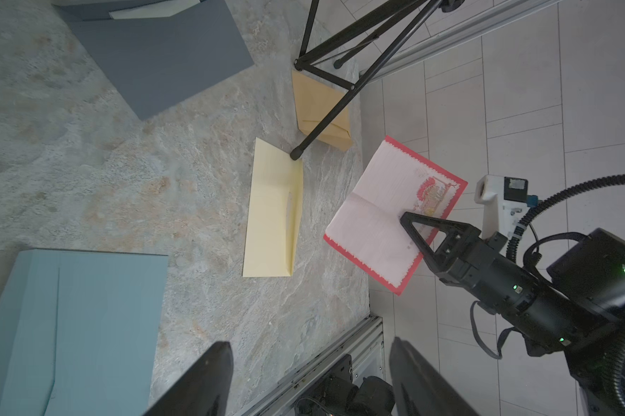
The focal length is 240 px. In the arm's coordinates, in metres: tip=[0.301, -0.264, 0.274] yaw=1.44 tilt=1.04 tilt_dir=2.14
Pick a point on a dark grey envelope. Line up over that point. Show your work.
Dark grey envelope: pixel (163, 58)
Where the gripper would land: (121, 285)
Offset right in the picture ≈ 0.020 m
Offset up in the picture ≈ 0.256 m
Picture right, in the arm's axes = (cos(yaw), sin(yaw)) = (cos(1.44), sin(1.44)) = (0.130, 0.991)
Picture up, in the arm's axes = (-sin(yaw), cos(yaw)) = (-0.991, 0.130)
Move = offset right * picture right + offset up * picture up = 0.020 * (0.130, 0.991) + 0.256 * (-0.991, 0.130) = (-0.251, 0.053) m
New position = tip + move = (0.301, -0.264) + (-0.251, 0.053) = (0.050, -0.211) m
Distance to move = sqrt((-0.251)^2 + 0.053^2) = 0.257 m
Already lined up (within 0.02 m)? 0.257 >= 0.02, so no
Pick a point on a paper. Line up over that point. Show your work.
Paper: pixel (276, 197)
Where the gripper would land: (121, 285)
Offset right in the picture ≈ 0.214 m
Offset up in the picture ≈ 0.120 m
Picture right, in the arm's axes = (cos(yaw), sin(yaw)) = (cos(1.44), sin(1.44)) = (0.130, 0.991)
Picture up, in the arm's axes = (-sin(yaw), cos(yaw)) = (-0.991, 0.130)
Move = offset right * picture right + offset up * picture up = 0.214 * (0.130, 0.991) + 0.120 * (-0.991, 0.130) = (-0.091, 0.228) m
New position = tip + move = (0.301, -0.264) + (-0.091, 0.228) = (0.210, -0.036) m
Distance to move = sqrt((-0.091)^2 + 0.228^2) = 0.245 m
Already lined up (within 0.02 m)? 0.245 >= 0.02, so no
